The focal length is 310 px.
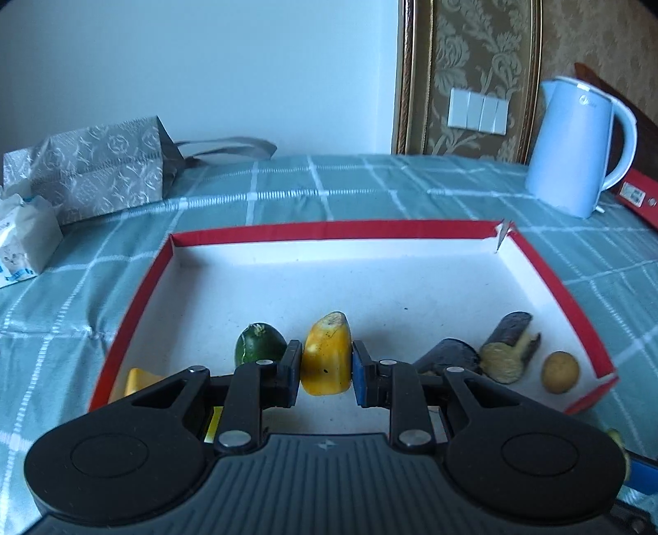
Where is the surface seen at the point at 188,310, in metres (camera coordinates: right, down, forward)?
(-0.103, 0.027, 0.215)

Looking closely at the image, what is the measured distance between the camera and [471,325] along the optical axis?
207mm

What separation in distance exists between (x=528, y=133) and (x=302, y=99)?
57.3 cm

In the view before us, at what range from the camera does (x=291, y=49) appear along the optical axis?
500mm

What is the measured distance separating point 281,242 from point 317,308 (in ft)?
0.226

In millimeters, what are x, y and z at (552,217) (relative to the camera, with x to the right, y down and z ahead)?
(353, -89, 375)

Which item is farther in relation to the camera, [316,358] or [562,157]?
[562,157]

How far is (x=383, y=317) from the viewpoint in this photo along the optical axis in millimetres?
214

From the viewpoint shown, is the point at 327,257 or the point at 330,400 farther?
the point at 327,257

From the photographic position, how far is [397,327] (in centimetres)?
20.7

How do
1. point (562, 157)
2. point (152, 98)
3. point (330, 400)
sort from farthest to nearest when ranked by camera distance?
point (152, 98), point (562, 157), point (330, 400)

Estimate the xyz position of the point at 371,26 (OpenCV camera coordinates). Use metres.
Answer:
(0.097, -0.519, 0.486)

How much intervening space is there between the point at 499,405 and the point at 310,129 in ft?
2.131

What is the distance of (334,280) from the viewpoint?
24.3 cm

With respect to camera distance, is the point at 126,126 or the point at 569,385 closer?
the point at 569,385

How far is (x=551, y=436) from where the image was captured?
49 mm

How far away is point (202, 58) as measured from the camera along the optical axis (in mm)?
477

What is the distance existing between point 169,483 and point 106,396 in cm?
12.7

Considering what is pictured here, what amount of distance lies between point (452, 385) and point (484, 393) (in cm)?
1.1

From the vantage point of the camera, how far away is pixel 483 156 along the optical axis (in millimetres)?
644

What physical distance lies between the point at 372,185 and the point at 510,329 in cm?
29.8

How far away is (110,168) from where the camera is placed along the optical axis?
32.5 centimetres

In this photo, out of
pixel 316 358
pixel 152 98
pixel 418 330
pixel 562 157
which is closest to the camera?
pixel 316 358
